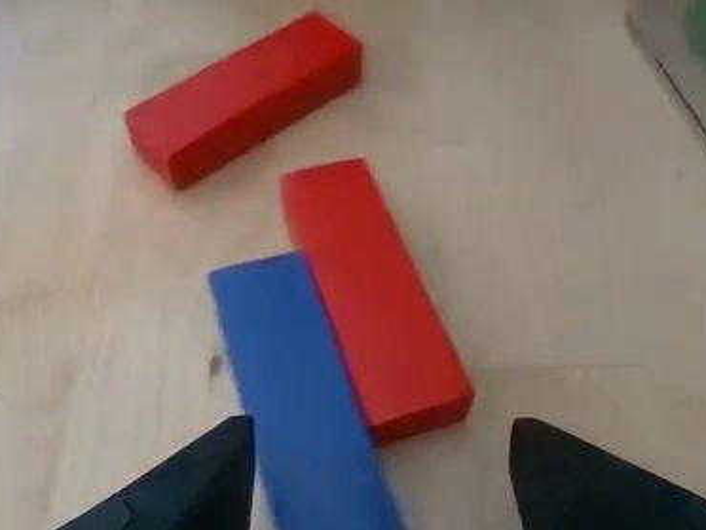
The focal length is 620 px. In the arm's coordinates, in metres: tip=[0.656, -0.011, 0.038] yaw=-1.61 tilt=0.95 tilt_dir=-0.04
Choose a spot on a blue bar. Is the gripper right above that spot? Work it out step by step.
Blue bar: pixel (306, 422)
Where the gripper would land: (375, 491)
Error right in the image ≈ -0.014 m
Error up in the image ≈ 0.014 m
Image right, in the arm's axes = (cos(yaw), sin(yaw)) = (cos(-1.61), sin(-1.61)) = (-0.039, -0.999)
Image up, in the arm's axes = (-sin(yaw), cos(yaw)) = (0.999, -0.039)
Move = error right · image right + error up · image up = -0.014 · (-0.039, -0.999) + 0.014 · (0.999, -0.039) = (0.015, 0.013) m
Goal = tip + move = (0.656, -0.011) + (0.015, 0.013) = (0.671, 0.002) m
Distance to move = √(0.015² + 0.013²) = 0.01985 m
Lined up (within 0.02 m)? 0.01985 < 0.02, so yes
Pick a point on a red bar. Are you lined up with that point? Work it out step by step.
Red bar: pixel (376, 293)
Where the gripper would land: (375, 491)
Error right in the image ≈ 0.002 m
Error up in the image ≈ 0.047 m
Image right, in the arm's axes = (cos(yaw), sin(yaw)) = (cos(-1.61), sin(-1.61)) = (-0.039, -0.999)
Image up, in the arm's axes = (-sin(yaw), cos(yaw)) = (0.999, -0.039)
Move = error right · image right + error up · image up = 0.002 · (-0.039, -0.999) + 0.047 · (0.999, -0.039) = (0.047, -0.004) m
Goal = tip + move = (0.656, -0.011) + (0.047, -0.004) = (0.703, -0.015) m
Distance to move = √(0.047² + (-0.004)²) = 0.047 m
Lined up (within 0.02 m)? 0.047 ≥ 0.02, so no
